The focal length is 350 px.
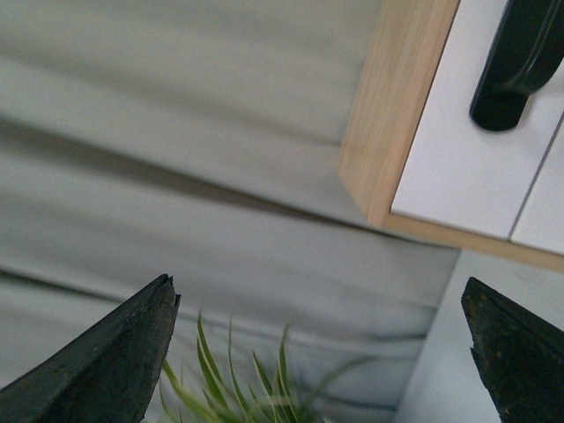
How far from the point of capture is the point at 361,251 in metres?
0.486

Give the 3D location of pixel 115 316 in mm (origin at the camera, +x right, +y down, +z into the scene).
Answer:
(-37, 22, 78)

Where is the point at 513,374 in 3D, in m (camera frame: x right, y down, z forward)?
(0.053, 0.036, 0.080)

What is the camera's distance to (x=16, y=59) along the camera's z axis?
0.429 metres

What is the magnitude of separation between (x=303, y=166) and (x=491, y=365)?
0.393m

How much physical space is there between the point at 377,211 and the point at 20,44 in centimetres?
48.0

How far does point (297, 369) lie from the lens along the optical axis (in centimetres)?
52.9

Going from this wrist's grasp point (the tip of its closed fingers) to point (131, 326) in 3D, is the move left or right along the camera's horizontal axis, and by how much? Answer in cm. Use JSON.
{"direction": "left", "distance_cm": 4.2}

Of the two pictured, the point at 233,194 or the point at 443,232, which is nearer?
the point at 443,232

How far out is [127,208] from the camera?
1.519ft

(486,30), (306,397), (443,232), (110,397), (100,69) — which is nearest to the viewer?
(110,397)

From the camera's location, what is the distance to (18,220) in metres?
0.463

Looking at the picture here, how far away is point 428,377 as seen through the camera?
1.661 feet

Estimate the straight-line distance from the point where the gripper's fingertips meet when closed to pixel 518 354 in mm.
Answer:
51

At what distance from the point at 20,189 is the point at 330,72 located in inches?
16.84

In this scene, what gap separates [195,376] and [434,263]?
1.235 ft

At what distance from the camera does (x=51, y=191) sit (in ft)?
1.495

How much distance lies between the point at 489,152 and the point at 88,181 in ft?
1.473

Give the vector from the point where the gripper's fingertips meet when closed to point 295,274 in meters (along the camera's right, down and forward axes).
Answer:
(0.010, 0.059, 0.390)

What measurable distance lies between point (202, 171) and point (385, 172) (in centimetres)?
29.7

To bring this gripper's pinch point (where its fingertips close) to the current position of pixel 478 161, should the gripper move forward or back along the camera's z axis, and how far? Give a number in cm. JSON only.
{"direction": "forward", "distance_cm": 10.7}

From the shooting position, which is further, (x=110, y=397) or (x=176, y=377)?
(x=176, y=377)

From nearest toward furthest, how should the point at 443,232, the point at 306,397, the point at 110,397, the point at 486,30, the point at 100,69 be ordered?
the point at 110,397, the point at 486,30, the point at 443,232, the point at 100,69, the point at 306,397

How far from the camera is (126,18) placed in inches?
17.21

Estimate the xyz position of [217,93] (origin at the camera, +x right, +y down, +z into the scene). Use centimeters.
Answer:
(-8.3, -15.8, 45.2)

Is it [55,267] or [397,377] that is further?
[397,377]

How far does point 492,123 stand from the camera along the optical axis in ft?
0.655
